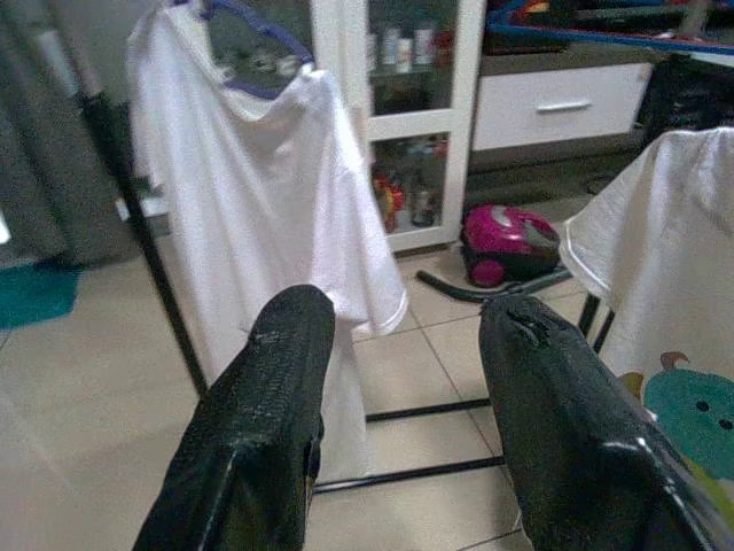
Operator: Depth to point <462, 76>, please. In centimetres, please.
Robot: 118.1
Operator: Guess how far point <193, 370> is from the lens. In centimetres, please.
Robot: 72.5
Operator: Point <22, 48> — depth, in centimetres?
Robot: 105.4
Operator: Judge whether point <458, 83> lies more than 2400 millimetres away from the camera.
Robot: No
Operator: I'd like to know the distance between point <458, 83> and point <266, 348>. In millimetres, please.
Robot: 1254
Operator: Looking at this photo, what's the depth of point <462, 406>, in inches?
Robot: 40.9
